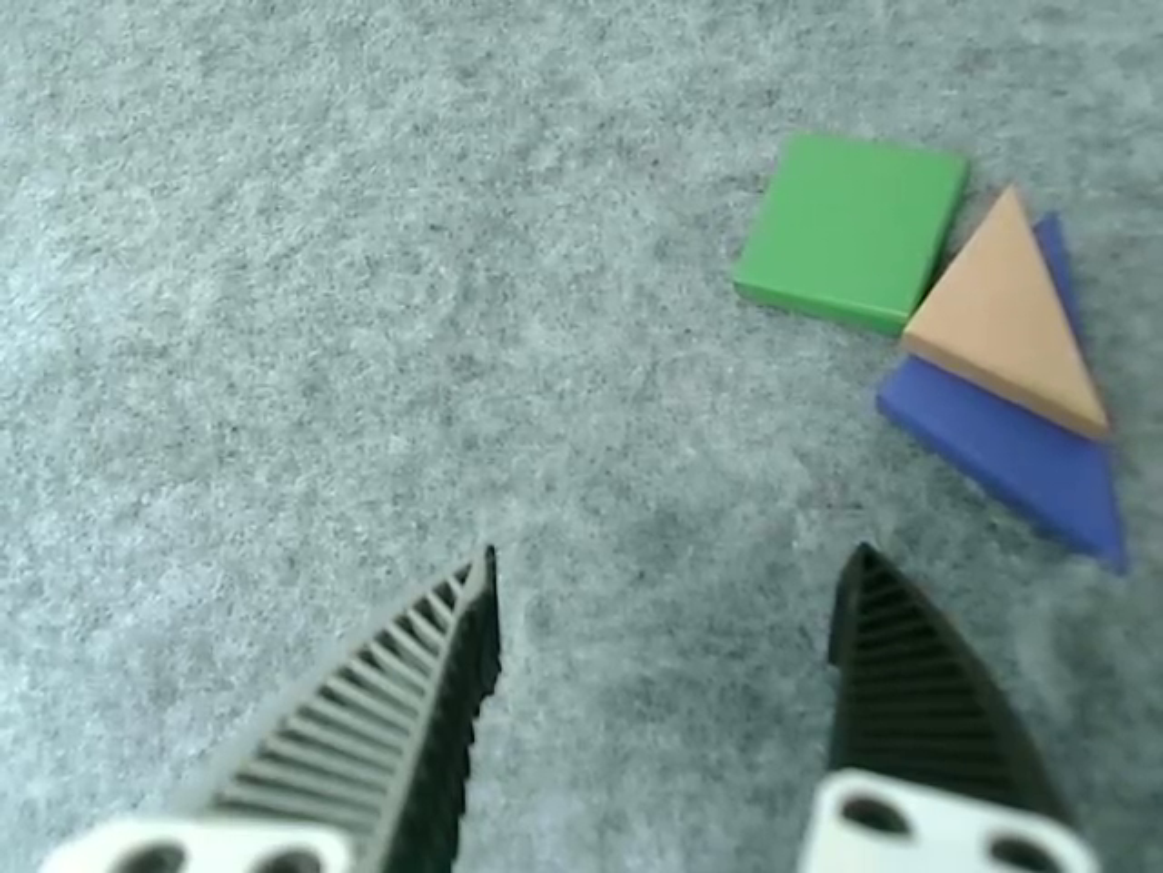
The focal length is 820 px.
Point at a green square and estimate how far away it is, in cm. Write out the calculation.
Pixel: (854, 219)
Opposite edges: (818, 315), (879, 141)
Size in pixels = sqrt((879 - 818)^2 + (315 - 141)^2) = 184 px
Actual size ≈ 3.8 cm
Distance = focal length * actual size / size in pixels = 820 * 3.8 / 184 = 16.9 cm
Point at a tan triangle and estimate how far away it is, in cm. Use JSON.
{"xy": [991, 326], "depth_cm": 14.2}
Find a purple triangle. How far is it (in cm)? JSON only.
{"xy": [1036, 464], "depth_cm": 13.9}
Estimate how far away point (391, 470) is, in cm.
18.4
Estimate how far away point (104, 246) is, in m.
0.237
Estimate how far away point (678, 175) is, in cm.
18.8
